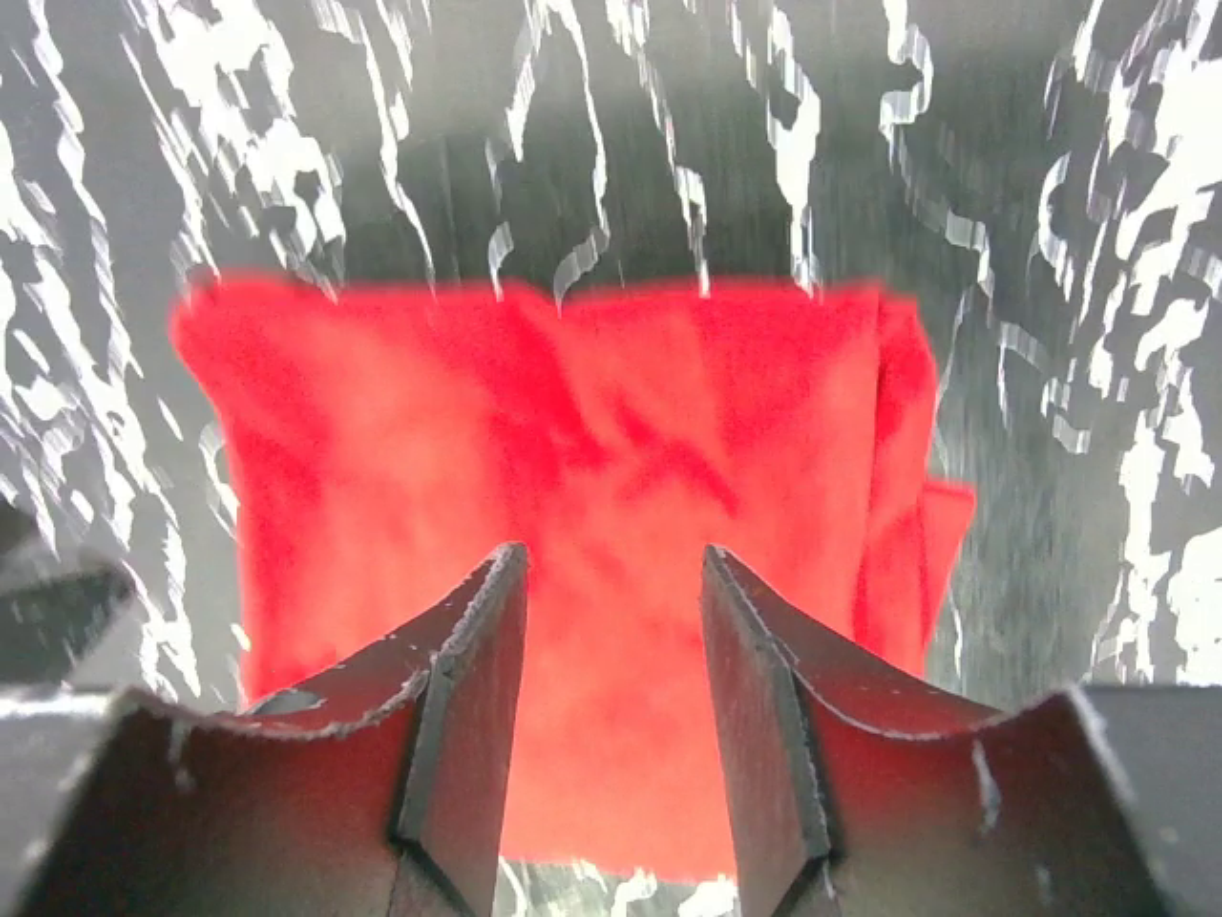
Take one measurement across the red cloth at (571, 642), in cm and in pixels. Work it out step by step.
Real size ≈ 20.7 cm
Opposite edges: (571, 856), (573, 300)
Size in pixels = √((573 − 571)² + (856 − 300)²) = 556 px
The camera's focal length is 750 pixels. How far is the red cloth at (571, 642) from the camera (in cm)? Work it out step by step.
Distance from the camera = focal length × real size / size in pixels = 750 × 20.7 / 556 = 27.9 cm
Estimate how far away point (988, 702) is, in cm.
27.0
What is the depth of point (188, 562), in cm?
31.6
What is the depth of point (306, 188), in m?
0.287
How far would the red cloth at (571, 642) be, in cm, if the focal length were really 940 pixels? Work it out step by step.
Distance from the camera = focal length × real size / size in pixels = 940 × 20.7 / 556 = 35.0 cm
